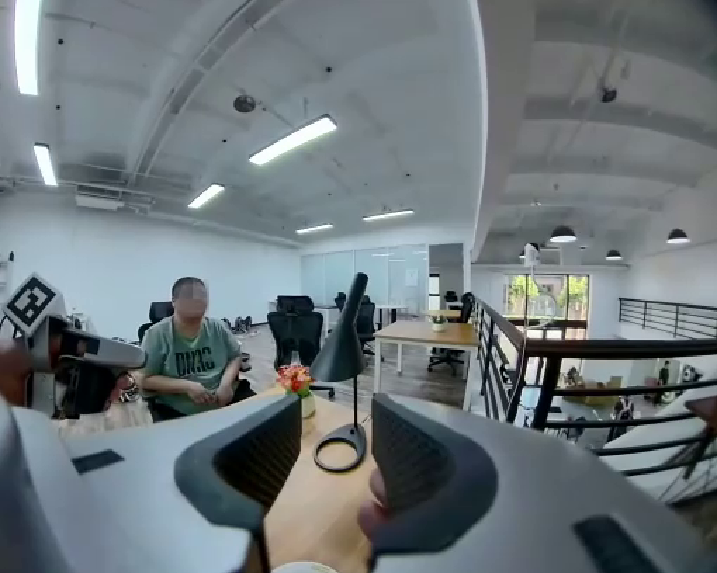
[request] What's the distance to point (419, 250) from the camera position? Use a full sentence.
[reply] The distance between the camera and point (419, 250) comes out to 17.7 feet.
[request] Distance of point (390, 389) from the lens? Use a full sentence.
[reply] Seen from the camera, point (390, 389) lies at a depth of 7.9 feet.
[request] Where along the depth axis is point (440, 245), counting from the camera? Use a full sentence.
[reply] The camera depth at point (440, 245) is 17.0 feet.
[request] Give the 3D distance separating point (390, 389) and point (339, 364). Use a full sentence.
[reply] The segment joining point (390, 389) and point (339, 364) has a length of 7.4 feet.
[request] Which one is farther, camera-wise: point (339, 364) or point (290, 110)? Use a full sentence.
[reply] Given point (339, 364) and point (290, 110), the farther one from the lens is point (290, 110).
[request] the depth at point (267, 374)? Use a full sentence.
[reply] The distance between the camera and point (267, 374) comes out to 9.1 feet.
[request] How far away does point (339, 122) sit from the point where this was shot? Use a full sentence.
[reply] The estimated depth of point (339, 122) from the camera is 8.9 feet.
